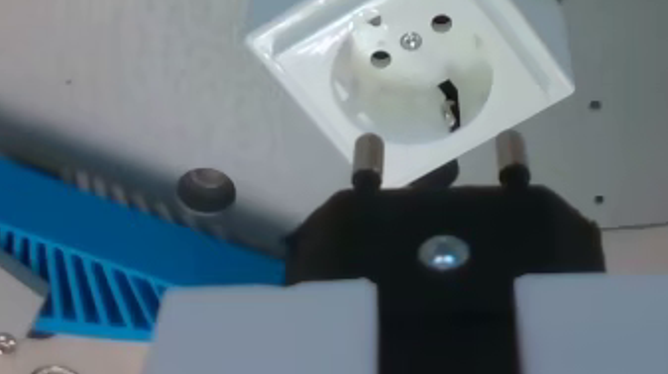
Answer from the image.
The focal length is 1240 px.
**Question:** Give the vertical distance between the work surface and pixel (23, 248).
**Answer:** 0.028 meters.

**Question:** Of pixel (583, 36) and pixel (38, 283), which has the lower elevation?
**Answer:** Pixel (583, 36).

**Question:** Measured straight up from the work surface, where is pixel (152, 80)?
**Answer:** 0.000 meters.

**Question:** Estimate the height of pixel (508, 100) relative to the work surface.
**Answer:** 0.048 meters.

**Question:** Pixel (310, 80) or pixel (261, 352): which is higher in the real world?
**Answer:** Pixel (261, 352).

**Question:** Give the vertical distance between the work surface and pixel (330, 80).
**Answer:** 0.050 meters.

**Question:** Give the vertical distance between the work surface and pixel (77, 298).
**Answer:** 0.033 meters.

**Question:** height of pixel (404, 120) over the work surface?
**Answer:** 0.043 meters.

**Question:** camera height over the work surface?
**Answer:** 0.293 meters.

